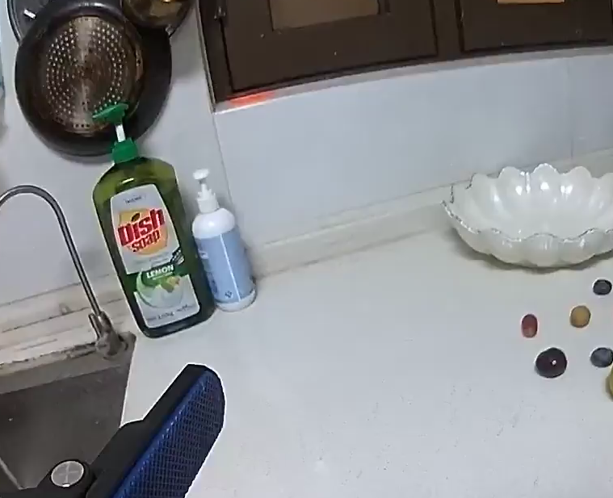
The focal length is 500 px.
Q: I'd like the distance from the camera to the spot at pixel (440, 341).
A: about 0.508 meters
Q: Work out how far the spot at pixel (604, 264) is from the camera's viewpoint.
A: about 0.561 meters
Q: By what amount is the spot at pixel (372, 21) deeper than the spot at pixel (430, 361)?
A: about 0.234 meters
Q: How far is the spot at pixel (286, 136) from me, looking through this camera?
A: about 0.697 meters
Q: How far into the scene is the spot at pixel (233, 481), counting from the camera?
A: about 0.391 meters
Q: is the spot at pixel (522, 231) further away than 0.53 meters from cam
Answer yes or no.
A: yes
